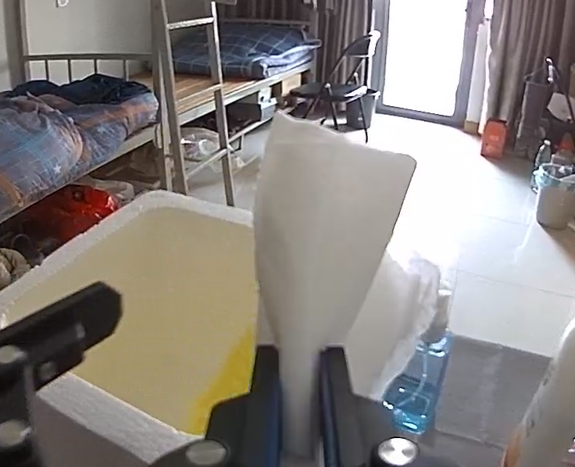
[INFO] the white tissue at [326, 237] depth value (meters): 0.14
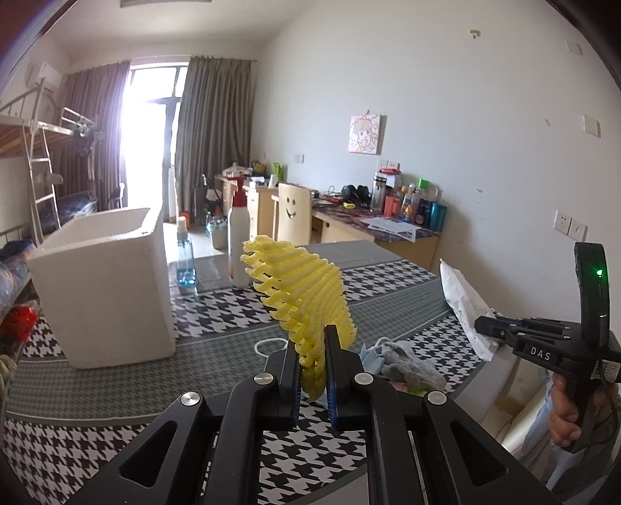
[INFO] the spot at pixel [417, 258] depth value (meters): 1.09
